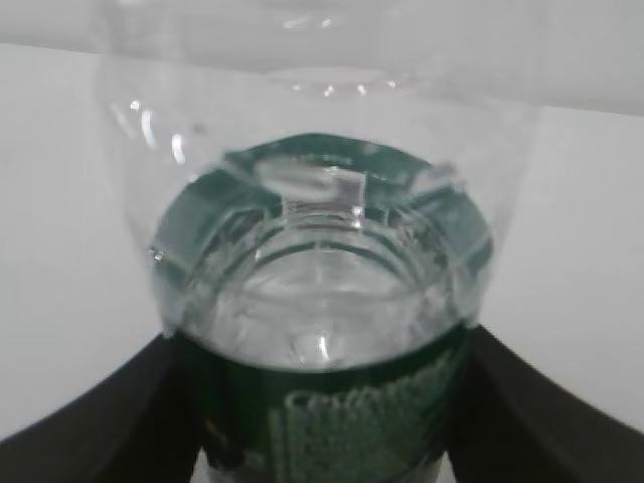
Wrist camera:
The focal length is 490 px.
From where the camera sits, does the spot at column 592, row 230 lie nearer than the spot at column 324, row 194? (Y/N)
Y

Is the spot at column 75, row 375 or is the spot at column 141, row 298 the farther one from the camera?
The spot at column 141, row 298

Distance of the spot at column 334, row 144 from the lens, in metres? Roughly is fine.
0.29 m

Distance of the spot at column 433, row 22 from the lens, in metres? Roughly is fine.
0.34 m

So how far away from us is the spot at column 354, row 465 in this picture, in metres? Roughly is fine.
0.07 m

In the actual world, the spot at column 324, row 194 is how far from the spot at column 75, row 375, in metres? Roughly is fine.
0.14 m

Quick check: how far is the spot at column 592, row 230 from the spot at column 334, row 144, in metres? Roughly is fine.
0.14 m

